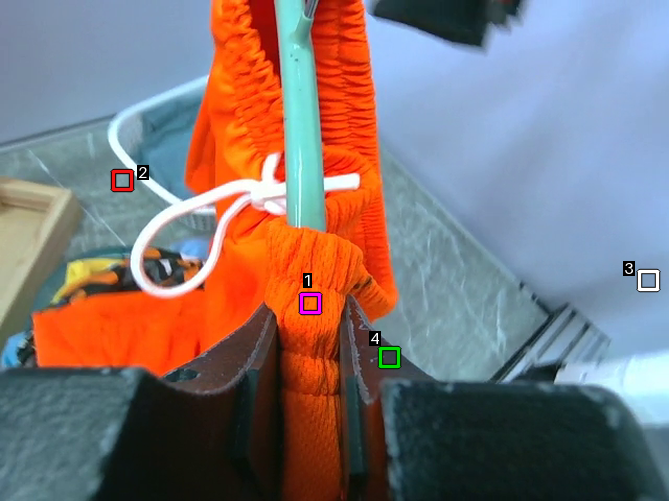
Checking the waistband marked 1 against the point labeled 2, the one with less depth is the waistband marked 1.
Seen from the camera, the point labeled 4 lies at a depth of 8.5 cm.
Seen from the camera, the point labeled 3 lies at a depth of 61.7 cm.
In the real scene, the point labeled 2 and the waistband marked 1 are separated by 63.6 cm, point to point.
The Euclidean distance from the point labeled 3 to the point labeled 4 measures 71.0 cm.
